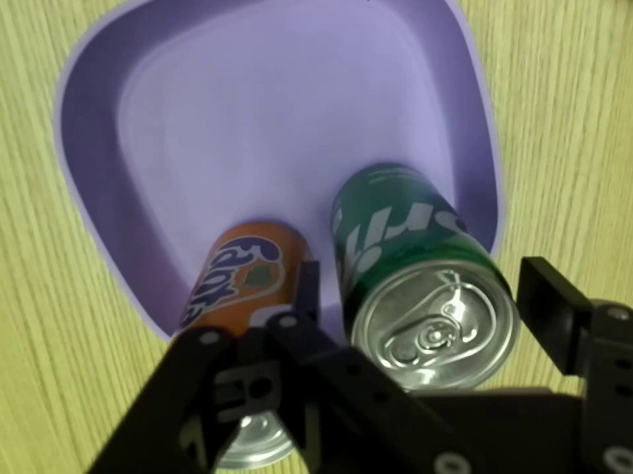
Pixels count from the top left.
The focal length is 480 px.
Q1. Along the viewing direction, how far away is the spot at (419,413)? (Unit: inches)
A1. I'd estimate 3.2 in.

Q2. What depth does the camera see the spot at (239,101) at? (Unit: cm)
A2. 22.7 cm, roughly.

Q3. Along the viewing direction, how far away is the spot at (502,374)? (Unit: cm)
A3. The camera is 29.1 cm from the spot at (502,374).

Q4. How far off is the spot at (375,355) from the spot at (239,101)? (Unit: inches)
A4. Estimated: 5.4 in.

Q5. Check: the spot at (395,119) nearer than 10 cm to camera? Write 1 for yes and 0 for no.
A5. 0

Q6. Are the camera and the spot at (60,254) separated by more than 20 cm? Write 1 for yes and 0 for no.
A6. 1

